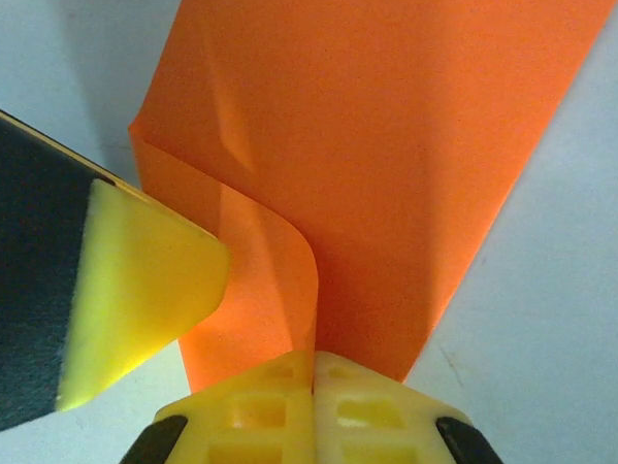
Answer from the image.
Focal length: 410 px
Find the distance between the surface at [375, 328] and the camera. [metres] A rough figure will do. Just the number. 0.09
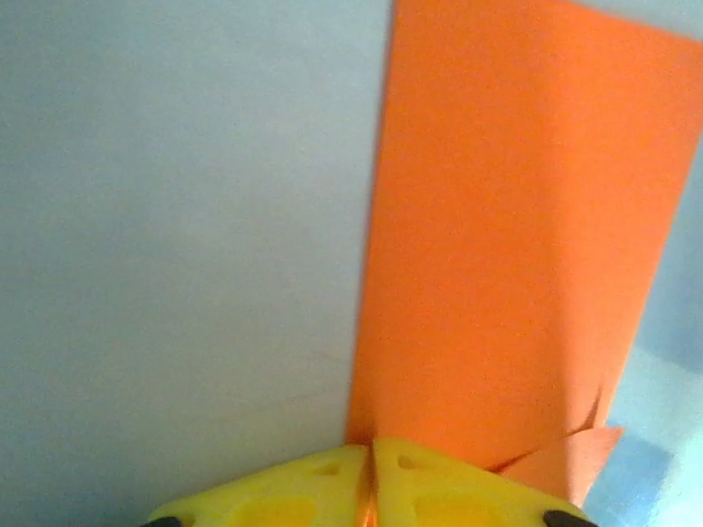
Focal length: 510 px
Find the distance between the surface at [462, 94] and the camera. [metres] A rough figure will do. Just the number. 0.08
